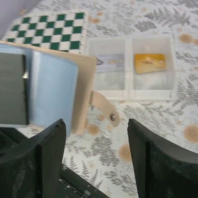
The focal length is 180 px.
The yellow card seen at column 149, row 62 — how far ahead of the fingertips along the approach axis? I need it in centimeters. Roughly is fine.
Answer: Approximately 35 centimeters
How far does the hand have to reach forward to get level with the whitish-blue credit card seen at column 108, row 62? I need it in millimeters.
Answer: Approximately 365 millimeters
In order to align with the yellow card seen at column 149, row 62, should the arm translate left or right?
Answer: Right
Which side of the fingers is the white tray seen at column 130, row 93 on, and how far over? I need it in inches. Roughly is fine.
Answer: 3 inches right
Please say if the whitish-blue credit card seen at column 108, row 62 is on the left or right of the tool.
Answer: Right
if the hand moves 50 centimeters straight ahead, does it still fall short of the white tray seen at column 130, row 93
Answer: No
